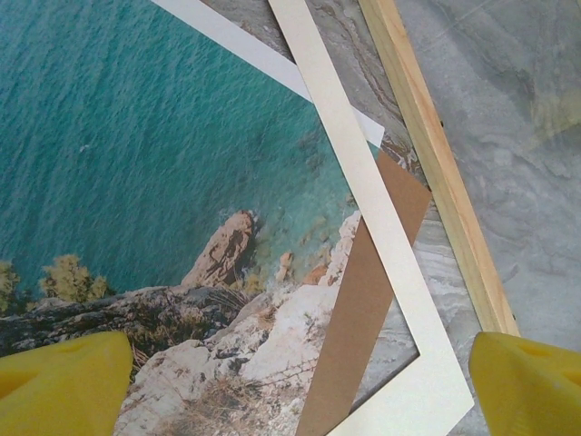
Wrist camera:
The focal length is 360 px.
Estimate the distance between the camera and the cream mat at pixel column 388, row 237. In centimeters, please. Round it. 21
How far does pixel column 430, row 246 lie from the point of view of this shot? In centimeters, please. Round it. 23
Tell me the distance from the viewpoint to pixel column 221, row 185. In centimeters, please. Round it. 17
Depth of pixel column 567, row 227 from the viewer? In centimeters, please. Round it. 30
Depth to pixel column 286, row 207, please. In centimeters, please. Round it. 19
Quick one: depth of pixel column 137, row 122? In centimeters, please. Round it. 16
